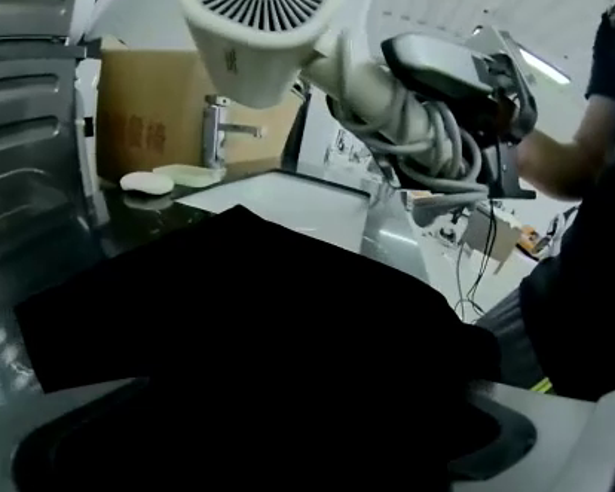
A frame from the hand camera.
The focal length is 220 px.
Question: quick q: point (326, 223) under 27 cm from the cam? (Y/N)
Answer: N

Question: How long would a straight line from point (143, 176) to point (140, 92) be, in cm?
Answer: Approximately 38.9 cm.

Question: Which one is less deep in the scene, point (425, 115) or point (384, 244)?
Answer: That would be point (425, 115).

